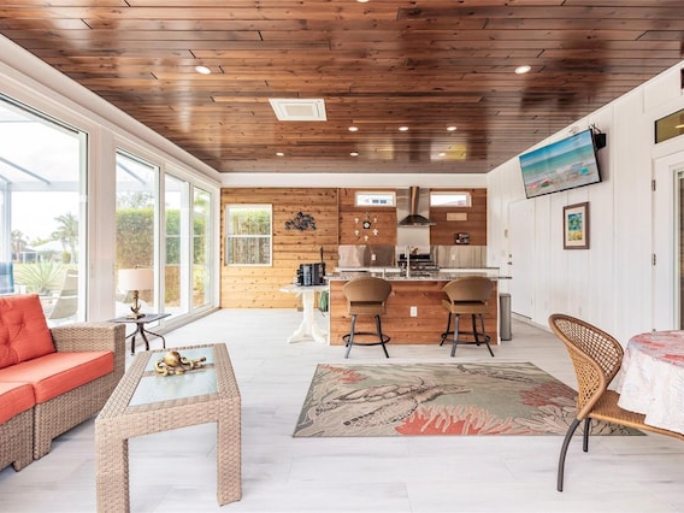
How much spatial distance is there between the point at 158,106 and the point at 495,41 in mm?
3578

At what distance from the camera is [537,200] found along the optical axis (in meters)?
5.95

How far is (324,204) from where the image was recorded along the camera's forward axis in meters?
8.14

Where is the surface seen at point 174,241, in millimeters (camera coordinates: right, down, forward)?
(-2678, -240, 6188)

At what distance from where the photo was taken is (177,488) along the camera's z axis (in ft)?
6.56

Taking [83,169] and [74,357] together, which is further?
[83,169]

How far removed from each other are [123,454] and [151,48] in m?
2.99

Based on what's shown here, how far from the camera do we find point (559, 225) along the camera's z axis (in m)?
5.40

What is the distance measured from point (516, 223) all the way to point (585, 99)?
2.86 m

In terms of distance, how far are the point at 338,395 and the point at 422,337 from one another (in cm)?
206

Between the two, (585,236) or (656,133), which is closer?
(656,133)

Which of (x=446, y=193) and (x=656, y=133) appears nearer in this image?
(x=656, y=133)

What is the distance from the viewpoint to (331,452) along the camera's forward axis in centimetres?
233

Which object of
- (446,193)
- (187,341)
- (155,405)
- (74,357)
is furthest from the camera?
(446,193)

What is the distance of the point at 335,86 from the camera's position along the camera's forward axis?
3.82 m

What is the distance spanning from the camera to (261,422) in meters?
2.74

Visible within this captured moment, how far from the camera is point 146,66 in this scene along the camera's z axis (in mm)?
3445

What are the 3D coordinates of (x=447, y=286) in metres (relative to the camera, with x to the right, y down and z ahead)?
(1.22, 0.34, 4.40)

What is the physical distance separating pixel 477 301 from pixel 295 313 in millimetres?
4019

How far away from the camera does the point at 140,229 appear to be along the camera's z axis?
5137 millimetres

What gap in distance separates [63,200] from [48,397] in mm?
2304

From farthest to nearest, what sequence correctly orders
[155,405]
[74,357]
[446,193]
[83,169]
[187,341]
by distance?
[446,193] > [187,341] > [83,169] > [74,357] > [155,405]

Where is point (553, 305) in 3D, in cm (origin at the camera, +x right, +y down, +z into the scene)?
(310, 71, 554)
